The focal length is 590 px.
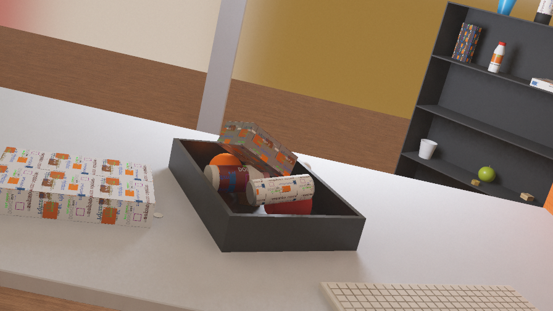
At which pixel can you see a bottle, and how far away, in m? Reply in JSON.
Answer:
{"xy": [232, 177], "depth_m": 1.228}

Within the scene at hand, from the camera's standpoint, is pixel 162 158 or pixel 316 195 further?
pixel 162 158

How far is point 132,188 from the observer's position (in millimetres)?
1128

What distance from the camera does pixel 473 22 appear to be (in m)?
2.73

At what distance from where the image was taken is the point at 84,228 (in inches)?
41.32

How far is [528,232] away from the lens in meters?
1.56

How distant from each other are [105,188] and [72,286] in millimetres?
256

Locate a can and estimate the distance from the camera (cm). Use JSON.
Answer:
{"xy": [279, 189], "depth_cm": 117.6}

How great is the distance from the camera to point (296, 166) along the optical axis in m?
1.44

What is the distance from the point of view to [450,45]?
2754 mm

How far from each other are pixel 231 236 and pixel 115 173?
0.929ft

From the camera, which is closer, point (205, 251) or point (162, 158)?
point (205, 251)

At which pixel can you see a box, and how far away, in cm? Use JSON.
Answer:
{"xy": [257, 148], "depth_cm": 125.0}

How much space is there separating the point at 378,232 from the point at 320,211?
13.8 cm

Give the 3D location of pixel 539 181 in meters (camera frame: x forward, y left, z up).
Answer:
(2.560, -1.147, -0.112)

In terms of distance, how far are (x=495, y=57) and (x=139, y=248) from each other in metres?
2.00

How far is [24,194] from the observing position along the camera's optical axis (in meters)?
1.02

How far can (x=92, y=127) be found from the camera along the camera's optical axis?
5.106 ft

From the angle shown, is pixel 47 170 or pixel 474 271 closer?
pixel 47 170

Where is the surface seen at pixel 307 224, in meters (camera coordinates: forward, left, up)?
(1.136, -0.059, -0.133)
